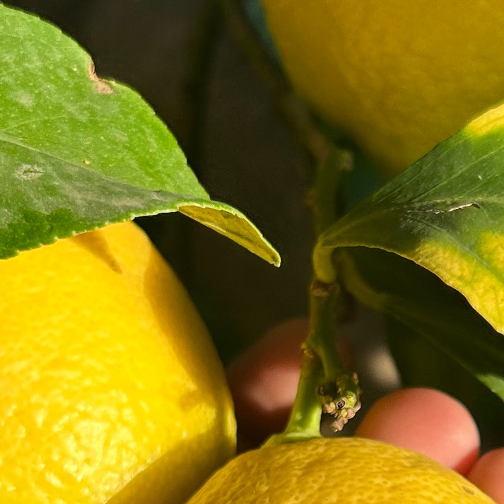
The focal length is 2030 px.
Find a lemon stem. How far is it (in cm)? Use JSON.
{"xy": [323, 314], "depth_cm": 34.0}
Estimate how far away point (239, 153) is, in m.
0.51
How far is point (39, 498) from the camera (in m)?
0.33
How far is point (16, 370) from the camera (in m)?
0.32
